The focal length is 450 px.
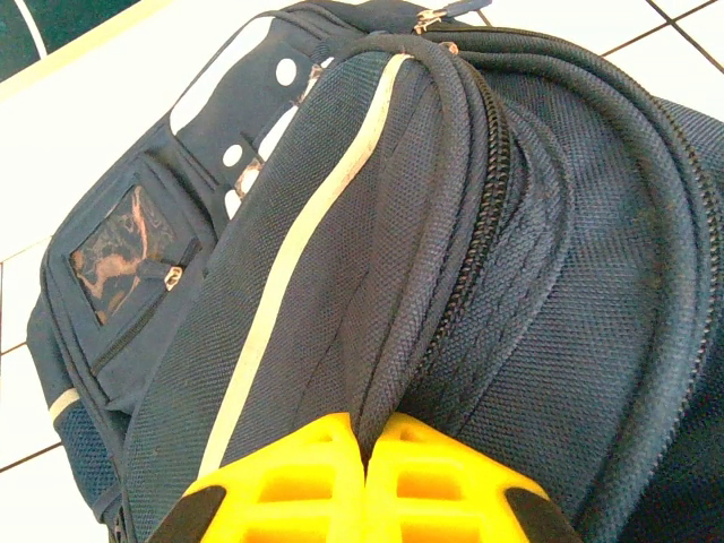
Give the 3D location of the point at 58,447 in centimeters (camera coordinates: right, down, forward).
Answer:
(-23.1, 13.3, 33.9)

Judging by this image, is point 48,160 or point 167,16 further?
point 48,160

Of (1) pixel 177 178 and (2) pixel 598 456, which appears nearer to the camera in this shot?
(2) pixel 598 456

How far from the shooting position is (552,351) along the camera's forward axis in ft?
0.286

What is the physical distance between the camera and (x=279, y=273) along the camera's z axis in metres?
0.118

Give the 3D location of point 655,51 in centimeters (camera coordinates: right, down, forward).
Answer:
(20.6, -15.5, 30.9)

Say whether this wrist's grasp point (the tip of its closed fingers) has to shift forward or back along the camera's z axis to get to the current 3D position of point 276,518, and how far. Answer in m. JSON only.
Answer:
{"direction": "back", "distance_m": 0.035}

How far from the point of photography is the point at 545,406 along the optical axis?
85 mm

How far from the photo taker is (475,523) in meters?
0.058

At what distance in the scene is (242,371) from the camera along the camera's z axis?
0.401ft

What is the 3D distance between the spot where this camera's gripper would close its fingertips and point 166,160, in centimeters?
28.7

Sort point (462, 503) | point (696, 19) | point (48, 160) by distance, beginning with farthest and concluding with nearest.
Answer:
1. point (48, 160)
2. point (696, 19)
3. point (462, 503)

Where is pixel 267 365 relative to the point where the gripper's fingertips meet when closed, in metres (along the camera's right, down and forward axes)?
(-0.026, -0.010, 0.023)

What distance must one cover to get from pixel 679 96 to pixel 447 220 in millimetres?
307

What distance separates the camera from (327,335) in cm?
10.7

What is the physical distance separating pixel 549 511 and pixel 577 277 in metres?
0.048

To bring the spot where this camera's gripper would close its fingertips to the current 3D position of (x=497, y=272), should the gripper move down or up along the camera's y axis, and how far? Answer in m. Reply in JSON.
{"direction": "up", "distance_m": 0.035}

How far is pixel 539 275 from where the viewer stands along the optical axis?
3.47 inches

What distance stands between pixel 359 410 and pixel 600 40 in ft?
1.180

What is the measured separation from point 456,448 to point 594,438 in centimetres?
2.8

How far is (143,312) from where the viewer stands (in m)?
0.287

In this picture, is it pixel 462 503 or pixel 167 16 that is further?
pixel 167 16

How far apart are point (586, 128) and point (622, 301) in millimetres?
42

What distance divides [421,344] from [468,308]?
12 mm

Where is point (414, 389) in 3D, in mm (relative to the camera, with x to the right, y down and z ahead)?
(11, 22, 87)

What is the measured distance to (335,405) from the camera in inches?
4.00

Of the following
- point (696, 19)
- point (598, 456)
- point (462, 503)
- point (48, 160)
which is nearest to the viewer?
point (462, 503)
